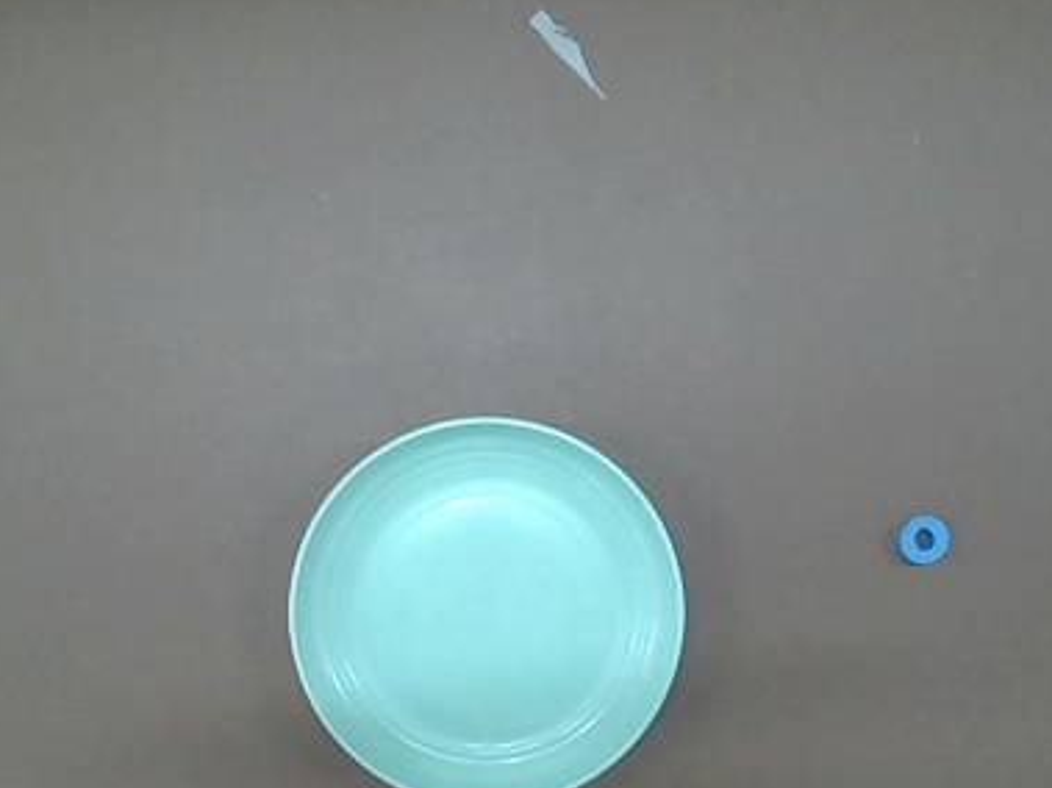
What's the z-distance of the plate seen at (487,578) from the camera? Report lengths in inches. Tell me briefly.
From the lens, the plate seen at (487,578) is about 22.0 in away.
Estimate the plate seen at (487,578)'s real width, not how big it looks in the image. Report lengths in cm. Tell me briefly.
Width-wise, the plate seen at (487,578) comes in at 19.6 cm.
